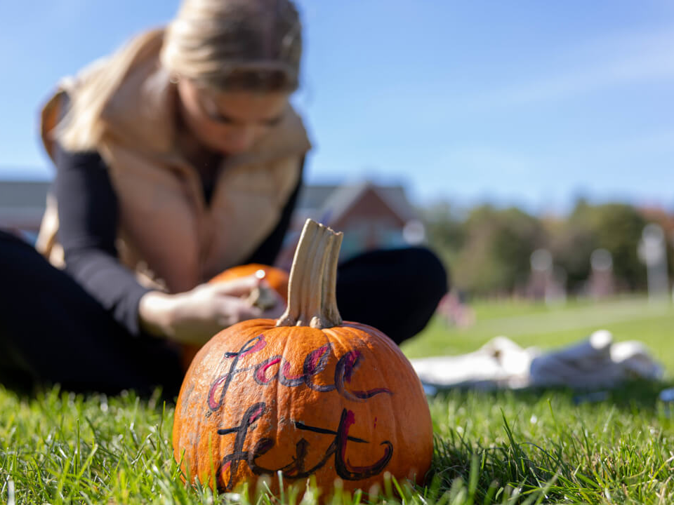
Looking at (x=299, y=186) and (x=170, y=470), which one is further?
(x=299, y=186)

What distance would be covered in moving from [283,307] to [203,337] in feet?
0.98

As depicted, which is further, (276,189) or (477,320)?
(477,320)

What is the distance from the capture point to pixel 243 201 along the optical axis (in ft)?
10.2

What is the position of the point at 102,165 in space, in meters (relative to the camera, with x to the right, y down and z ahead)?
(-1.06, -0.40, 2.77)

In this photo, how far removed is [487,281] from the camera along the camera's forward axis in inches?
2218

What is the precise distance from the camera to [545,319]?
79.2ft

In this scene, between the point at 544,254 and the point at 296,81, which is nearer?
the point at 296,81

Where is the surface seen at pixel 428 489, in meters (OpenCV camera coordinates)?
(0.19, 0.49, 1.30)

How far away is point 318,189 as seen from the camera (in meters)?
35.0

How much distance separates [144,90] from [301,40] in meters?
0.76

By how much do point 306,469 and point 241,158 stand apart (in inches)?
84.0

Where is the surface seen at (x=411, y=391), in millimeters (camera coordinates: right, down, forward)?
(153, 290, 1309)

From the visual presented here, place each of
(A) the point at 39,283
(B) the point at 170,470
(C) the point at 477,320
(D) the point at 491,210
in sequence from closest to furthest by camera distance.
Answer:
(B) the point at 170,470 < (A) the point at 39,283 < (C) the point at 477,320 < (D) the point at 491,210

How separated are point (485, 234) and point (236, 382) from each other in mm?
59983

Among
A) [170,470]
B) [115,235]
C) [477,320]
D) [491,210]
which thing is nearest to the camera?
[170,470]

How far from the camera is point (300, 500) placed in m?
1.17

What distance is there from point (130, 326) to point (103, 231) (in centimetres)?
57

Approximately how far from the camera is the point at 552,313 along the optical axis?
98.1 feet

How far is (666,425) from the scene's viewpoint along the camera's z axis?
6.49ft

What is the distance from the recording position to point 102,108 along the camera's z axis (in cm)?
275

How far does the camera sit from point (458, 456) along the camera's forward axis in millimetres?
1497

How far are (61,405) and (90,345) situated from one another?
0.27m
